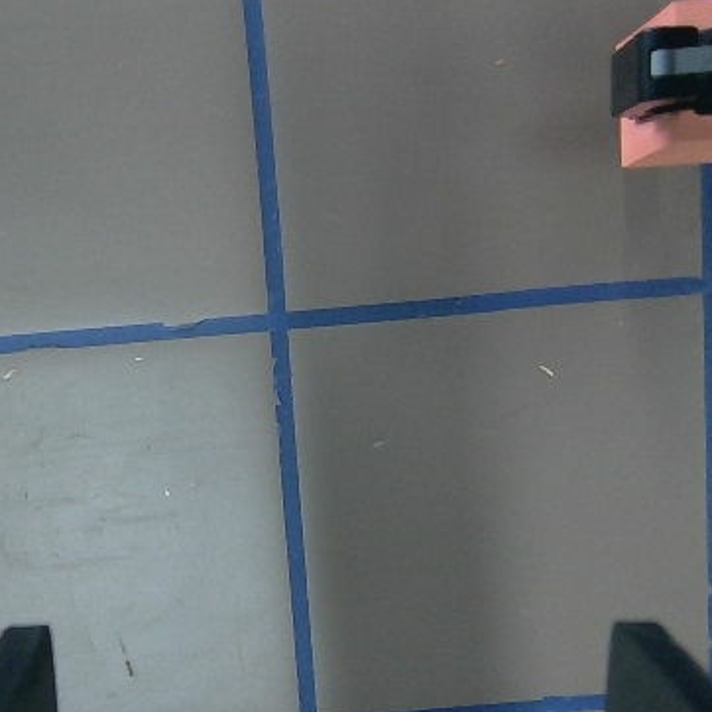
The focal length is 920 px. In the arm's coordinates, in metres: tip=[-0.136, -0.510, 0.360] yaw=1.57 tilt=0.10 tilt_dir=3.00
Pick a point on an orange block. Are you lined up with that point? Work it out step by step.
Orange block: pixel (677, 136)
Spot straight below the gripper: (290, 419)
Offset right in the image ≈ 0.168 m
Offset up in the image ≈ 0.133 m
Image right, in the arm's axes = (cos(yaw), sin(yaw)) = (cos(1.57), sin(1.57)) = (0.001, 1.000)
Image up, in the arm's axes = (-sin(yaw), cos(yaw)) = (-1.000, 0.001)
Move = offset right × image right + offset up × image up = 0.168 × (0.001, 1.000) + 0.133 × (-1.000, 0.001) = (-0.133, 0.168) m
Target = tip + move = (-0.136, -0.510) + (-0.133, 0.168) = (-0.269, -0.342) m
Distance to move = √((-0.133)² + 0.168²) = 0.214 m
Lined up (within 0.02 m)? 0.214 ≥ 0.02, so no
